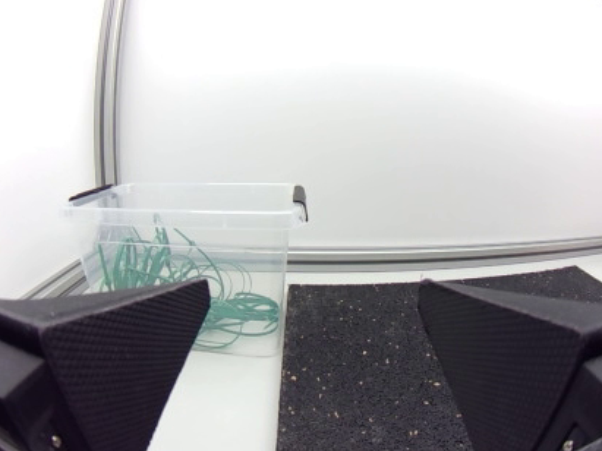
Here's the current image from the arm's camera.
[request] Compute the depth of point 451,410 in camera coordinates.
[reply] 0.249 meters
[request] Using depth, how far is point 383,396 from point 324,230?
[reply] 0.398 meters
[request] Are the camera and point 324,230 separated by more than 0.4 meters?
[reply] Yes
